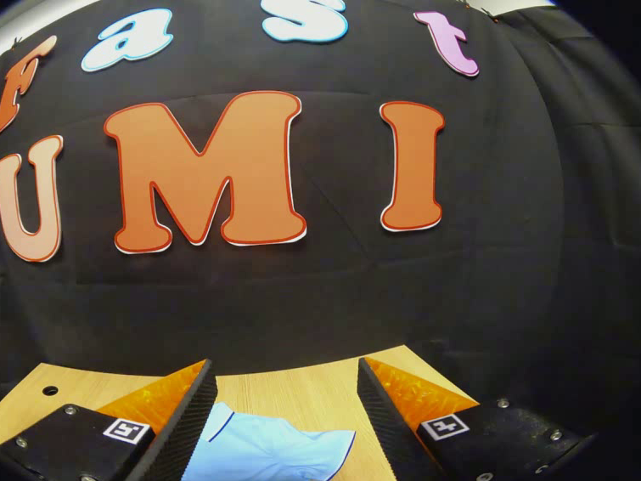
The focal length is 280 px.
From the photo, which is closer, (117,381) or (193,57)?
(193,57)

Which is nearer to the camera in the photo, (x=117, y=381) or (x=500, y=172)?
(x=117, y=381)

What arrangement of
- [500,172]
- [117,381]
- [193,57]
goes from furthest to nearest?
[500,172], [117,381], [193,57]

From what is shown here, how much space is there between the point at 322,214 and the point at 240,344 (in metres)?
0.38

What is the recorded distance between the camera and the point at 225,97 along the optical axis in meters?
0.43

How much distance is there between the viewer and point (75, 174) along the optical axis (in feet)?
1.26

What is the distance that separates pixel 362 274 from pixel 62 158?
0.74 m

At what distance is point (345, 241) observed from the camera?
1.829 ft

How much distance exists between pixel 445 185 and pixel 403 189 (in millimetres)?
124

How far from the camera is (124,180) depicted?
1.346 ft

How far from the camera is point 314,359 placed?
63.0 cm

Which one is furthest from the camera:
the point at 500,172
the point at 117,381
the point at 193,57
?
the point at 500,172

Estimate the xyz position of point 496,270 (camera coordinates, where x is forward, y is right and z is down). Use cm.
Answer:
(66.7, 51.3, 9.3)

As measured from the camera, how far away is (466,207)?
61.7cm

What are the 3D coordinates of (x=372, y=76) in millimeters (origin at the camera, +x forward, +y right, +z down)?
(488, 128, -403)

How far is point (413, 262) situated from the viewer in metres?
0.62

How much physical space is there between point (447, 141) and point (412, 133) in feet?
0.36

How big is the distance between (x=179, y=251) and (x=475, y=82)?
88.3 centimetres

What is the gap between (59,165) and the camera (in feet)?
1.18

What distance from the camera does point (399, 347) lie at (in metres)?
0.70

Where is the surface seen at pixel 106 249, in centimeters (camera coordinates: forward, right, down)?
(43.1, -43.4, 1.9)

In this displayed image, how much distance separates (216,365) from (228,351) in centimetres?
6.6
